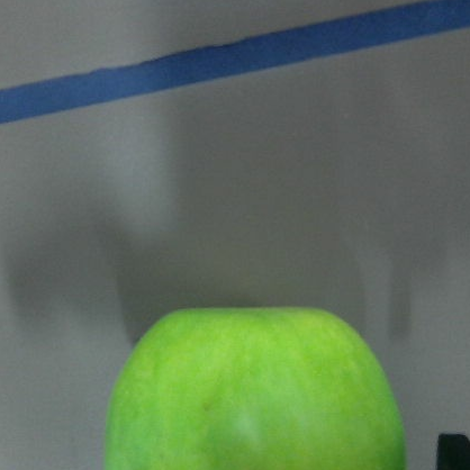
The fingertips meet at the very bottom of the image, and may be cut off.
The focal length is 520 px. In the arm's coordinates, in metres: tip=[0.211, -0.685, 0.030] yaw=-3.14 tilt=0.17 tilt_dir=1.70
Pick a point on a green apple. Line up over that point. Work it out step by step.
Green apple: pixel (255, 418)
Where the gripper would land: (267, 397)
Offset right in the image ≈ -0.007 m
Offset up in the image ≈ 0.026 m, ignoring height (the point only appears below the landing spot because of the viewpoint)
Image right, in the arm's axes = (cos(yaw), sin(yaw)) = (cos(-3.14), sin(-3.14)) = (-1.000, -0.002)
Image up, in the arm's axes = (-sin(yaw), cos(yaw)) = (0.002, -1.000)
Move = offset right * image right + offset up * image up = -0.007 * (-1.000, -0.002) + 0.026 * (0.002, -1.000) = (0.007, -0.026) m
Target = tip + move = (0.211, -0.685) + (0.007, -0.026) = (0.218, -0.711) m
Distance to move = sqrt(0.007^2 + (-0.026)^2) = 0.027 m
Already lined up (within 0.02 m)? 0.027 >= 0.02, so no
